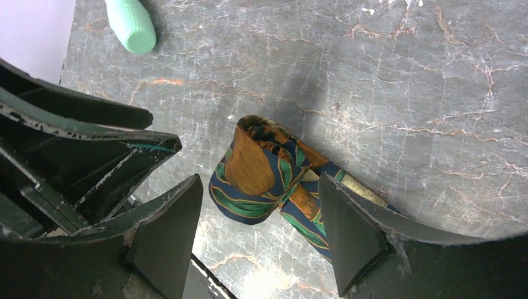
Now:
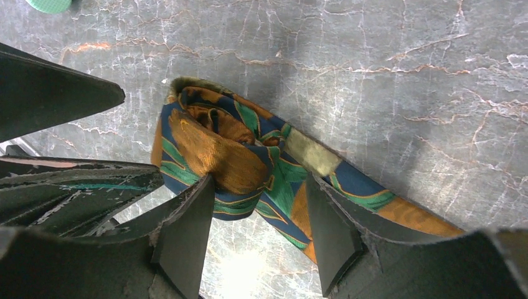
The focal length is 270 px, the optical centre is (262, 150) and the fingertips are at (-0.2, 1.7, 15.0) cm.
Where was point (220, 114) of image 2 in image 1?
[280, 151]
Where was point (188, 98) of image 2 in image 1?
[264, 135]
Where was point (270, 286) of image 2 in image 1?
out of view
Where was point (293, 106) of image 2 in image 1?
[344, 150]
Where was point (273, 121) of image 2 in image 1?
[331, 166]
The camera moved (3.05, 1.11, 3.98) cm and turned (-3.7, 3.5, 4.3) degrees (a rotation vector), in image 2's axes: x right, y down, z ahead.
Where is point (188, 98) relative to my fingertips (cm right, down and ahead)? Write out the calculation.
Same point in image 1: (264, 135)
Lens distortion: small
With the camera's turn undone = (264, 135) rotated by (3.7, -3.5, -4.3) degrees = (246, 118)
Parallax in x = 246 − 188 = 58 px
Pixels from centre = 246 − 262 = -16 px
Depth = (focal length × move right − pixels from centre × move ahead) / parallax = (270 × 3.05 − (-16) × 3.98) / 58 = (823.5 − (-63.68)) / 58 = 887.18 / 58 = 15.3 cm
Right of the camera = (x − centre x) × depth / focal length = (188 − 262) × 15.3 / 270 = -4.2 cm
Down from the camera = (y − centre y) × depth / focal length = (98 − 150) × 15.3 / 270 = -2.9 cm
Offset = (right, down, depth) − fingertips = (-4.2, -2.9, 15.3) − (-0.2, 1.7, 15.0) = (-4.0, -4.6, 0.3) cm
Between the fingers? no
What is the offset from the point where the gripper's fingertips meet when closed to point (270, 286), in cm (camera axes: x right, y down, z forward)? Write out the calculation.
Same point in image 1: out of view, so can't triangulate
Depth by eye ≈ 20.2 cm
Right of the camera = (x − centre x) × depth / focal length = (270 − 262) × 20.2 / 270 = 0.6 cm
Down from the camera = (y − centre y) × depth / focal length = (286 − 150) × 20.2 / 270 = 10.2 cm
Offset = (right, down, depth) − fingertips = (0.6, 10.2, 20.2) − (-0.2, 1.7, 15.0) = (0.8, 8.5, 5.2) cm
Between the fingers? no
